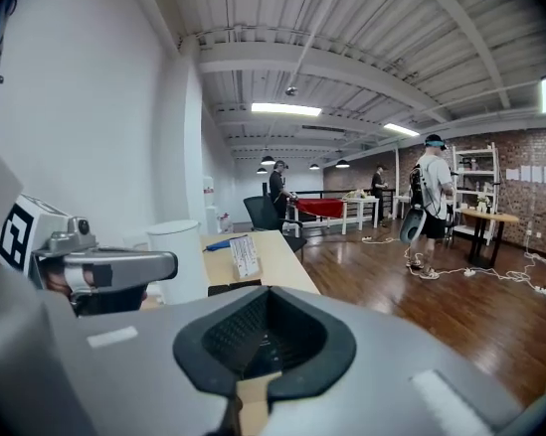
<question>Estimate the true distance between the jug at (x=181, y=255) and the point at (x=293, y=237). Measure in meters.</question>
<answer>Approximately 1.710 meters</answer>
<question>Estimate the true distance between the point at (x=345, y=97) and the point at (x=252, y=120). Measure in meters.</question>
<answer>Approximately 2.207 meters</answer>
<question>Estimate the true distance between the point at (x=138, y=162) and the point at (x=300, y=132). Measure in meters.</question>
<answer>Approximately 4.187 meters</answer>
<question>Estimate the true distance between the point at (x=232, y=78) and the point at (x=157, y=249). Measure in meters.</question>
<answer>Approximately 2.986 meters</answer>
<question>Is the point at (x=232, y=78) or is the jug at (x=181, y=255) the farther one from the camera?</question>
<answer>The point at (x=232, y=78)</answer>
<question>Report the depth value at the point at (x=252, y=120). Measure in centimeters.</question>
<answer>Approximately 318.3 centimeters</answer>
